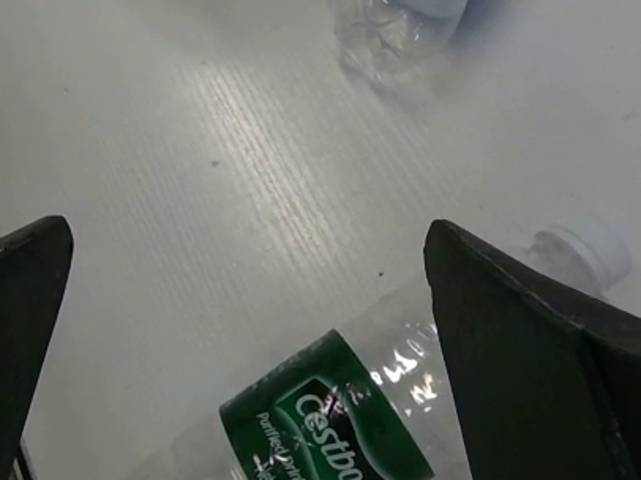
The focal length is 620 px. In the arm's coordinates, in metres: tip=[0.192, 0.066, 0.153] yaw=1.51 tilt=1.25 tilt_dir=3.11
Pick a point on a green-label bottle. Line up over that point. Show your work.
Green-label bottle: at (326, 452)
Going straight down, the gripper lands at: (284, 313)
Gap right in the picture ≈ 0.017 m
Gap up in the picture ≈ -0.054 m
Picture right, in the arm's axes = (cos(yaw), sin(yaw)) = (cos(1.51), sin(1.51)) = (0.061, 0.998)
Picture up, in the arm's axes = (-sin(yaw), cos(yaw)) = (-0.998, 0.061)
Move = gap right · picture right + gap up · picture up = 0.017 · (0.061, 0.998) + (-0.054) · (-0.998, 0.061) = (0.055, 0.014) m
New position = tip + move = (0.192, 0.066) + (0.055, 0.014) = (0.247, 0.080) m
Distance to move = √(0.055² + 0.014²) = 0.057 m
Lined up already (within 0.02 m)? 0.057 ≥ 0.02, so no
